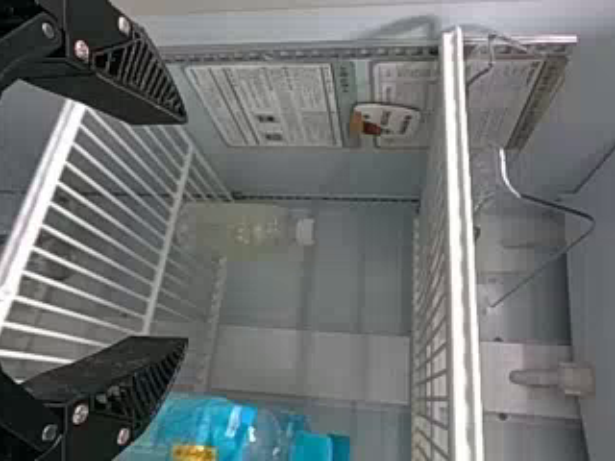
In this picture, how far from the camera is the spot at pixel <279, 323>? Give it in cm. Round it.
I'd estimate 59cm.
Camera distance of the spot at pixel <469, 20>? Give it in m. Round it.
About 0.31m.
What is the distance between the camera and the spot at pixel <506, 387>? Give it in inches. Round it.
Its depth is about 20in.
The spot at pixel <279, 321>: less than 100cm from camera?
yes
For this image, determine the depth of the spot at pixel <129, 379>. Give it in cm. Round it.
I'd estimate 14cm.
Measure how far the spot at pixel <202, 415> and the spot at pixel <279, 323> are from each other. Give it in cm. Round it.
It comes to 35cm.
